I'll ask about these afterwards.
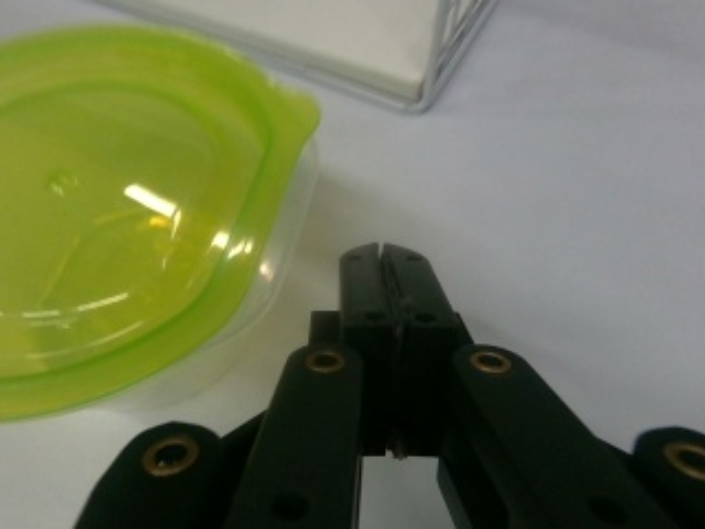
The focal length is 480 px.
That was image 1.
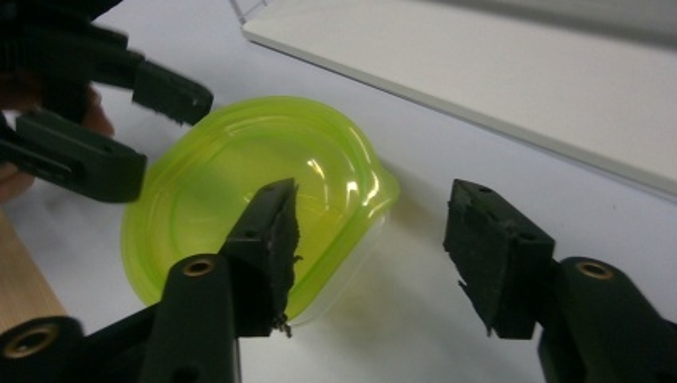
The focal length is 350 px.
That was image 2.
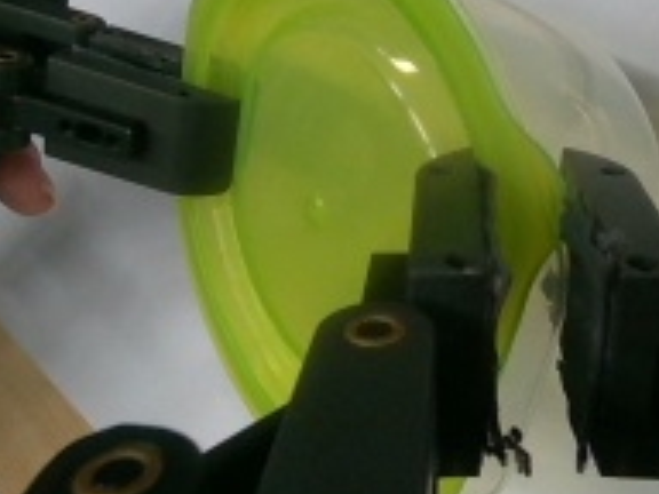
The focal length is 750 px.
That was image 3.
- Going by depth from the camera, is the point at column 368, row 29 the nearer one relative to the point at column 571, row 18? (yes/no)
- yes
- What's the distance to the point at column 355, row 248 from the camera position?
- The depth is 15.3 cm.
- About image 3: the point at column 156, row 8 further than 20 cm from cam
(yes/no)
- yes
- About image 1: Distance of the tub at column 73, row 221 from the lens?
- I'd estimate 12.3 cm.
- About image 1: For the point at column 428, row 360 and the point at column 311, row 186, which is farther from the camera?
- It's the point at column 311, row 186.
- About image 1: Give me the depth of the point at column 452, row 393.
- I'd estimate 7.3 cm.
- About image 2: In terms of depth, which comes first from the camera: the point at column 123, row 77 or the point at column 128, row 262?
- Should be the point at column 128, row 262.
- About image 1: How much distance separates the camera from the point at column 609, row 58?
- Maybe 21.4 cm.
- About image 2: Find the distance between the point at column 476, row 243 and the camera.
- 8.7 cm or so.
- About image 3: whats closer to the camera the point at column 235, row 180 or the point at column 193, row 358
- The point at column 235, row 180, I think.
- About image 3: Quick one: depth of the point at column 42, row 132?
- Close to 16.5 cm.
